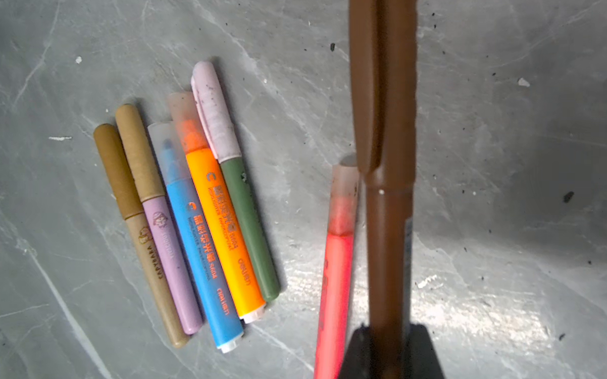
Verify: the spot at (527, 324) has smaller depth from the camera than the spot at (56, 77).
yes
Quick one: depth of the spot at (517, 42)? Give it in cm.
15.3 centimetres
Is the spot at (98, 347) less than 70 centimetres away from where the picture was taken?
yes
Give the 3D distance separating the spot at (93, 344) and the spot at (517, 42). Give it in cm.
32.0 centimetres
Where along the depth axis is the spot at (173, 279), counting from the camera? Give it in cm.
23.8 centimetres
